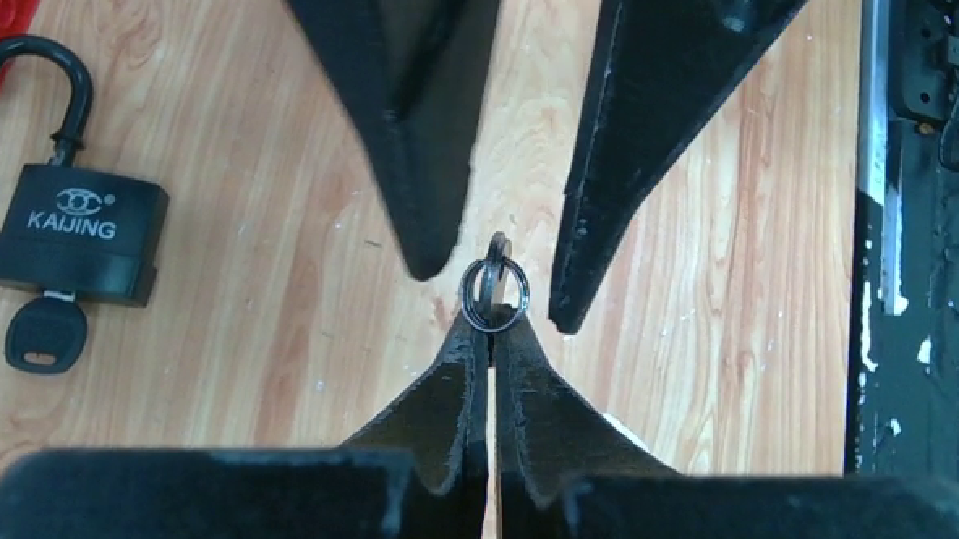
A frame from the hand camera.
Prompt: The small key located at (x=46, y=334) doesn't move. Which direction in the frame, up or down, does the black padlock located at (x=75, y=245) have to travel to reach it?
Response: down

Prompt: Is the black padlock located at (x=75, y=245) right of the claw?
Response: No

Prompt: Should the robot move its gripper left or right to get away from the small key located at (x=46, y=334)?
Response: right

